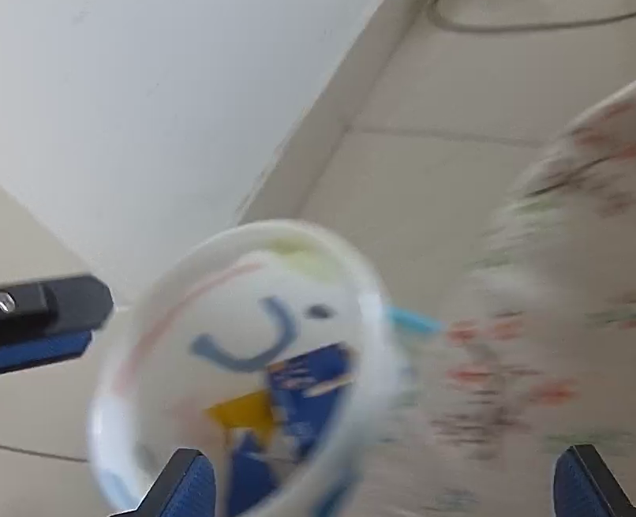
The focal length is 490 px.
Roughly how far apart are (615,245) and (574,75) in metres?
0.66

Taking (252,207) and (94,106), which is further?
(252,207)

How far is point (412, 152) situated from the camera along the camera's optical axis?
763 mm

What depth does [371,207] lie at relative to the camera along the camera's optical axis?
73.9 centimetres

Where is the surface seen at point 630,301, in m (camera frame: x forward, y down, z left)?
(0.180, 0.017, -0.128)

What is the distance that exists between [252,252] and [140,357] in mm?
116

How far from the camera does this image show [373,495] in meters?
0.19

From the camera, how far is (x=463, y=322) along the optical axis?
210mm

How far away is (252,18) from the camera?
0.66 metres

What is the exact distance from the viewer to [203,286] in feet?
1.14

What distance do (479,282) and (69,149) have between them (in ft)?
1.49

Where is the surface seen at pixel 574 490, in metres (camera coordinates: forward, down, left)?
(0.082, 0.045, -0.049)

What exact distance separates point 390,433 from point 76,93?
0.48 m

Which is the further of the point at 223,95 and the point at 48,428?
the point at 223,95

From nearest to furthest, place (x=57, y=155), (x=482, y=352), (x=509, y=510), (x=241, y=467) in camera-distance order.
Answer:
(x=509, y=510) → (x=482, y=352) → (x=241, y=467) → (x=57, y=155)

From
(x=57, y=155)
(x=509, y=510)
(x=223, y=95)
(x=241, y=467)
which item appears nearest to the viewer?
(x=509, y=510)

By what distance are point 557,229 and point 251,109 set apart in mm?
561

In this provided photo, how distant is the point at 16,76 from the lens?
0.42 metres

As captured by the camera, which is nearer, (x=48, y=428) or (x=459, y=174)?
(x=48, y=428)

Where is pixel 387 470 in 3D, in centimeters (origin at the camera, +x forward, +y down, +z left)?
(19.1, 8.5, -2.6)

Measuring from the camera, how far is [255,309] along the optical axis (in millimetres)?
366

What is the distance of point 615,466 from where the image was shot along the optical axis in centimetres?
15.2

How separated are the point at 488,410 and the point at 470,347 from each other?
2.9 centimetres
